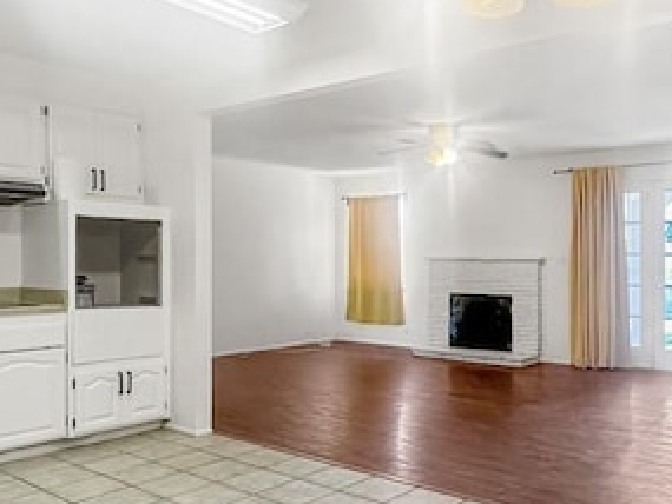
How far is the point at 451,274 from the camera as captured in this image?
8.74 meters

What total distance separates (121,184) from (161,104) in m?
0.63

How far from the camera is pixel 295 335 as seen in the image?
9.81 meters

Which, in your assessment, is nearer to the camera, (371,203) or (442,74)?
(442,74)

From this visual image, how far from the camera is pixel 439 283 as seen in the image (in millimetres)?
8816

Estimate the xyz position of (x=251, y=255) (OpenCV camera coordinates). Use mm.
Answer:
(-1047, 94, 9250)

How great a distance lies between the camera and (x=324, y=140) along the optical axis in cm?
740

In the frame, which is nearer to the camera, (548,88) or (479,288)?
(548,88)

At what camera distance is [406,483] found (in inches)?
143

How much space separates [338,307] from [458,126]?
4382 millimetres

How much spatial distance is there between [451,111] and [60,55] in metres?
2.93

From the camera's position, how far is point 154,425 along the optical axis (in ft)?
16.5

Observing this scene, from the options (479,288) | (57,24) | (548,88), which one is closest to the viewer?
(57,24)

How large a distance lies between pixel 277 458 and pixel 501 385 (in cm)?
310

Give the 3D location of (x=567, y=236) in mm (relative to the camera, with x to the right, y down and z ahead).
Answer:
(2650, -155, 7908)

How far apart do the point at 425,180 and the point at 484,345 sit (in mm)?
2293

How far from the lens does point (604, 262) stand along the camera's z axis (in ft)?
24.2

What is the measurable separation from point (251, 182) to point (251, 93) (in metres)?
4.72

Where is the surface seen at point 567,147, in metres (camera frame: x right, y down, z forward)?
(2.49, -1.09, 7.54)

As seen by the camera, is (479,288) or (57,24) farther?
(479,288)

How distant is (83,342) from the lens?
4577 millimetres

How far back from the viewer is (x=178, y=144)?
16.8 ft

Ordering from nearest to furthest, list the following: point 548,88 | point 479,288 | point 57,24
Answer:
point 57,24 → point 548,88 → point 479,288
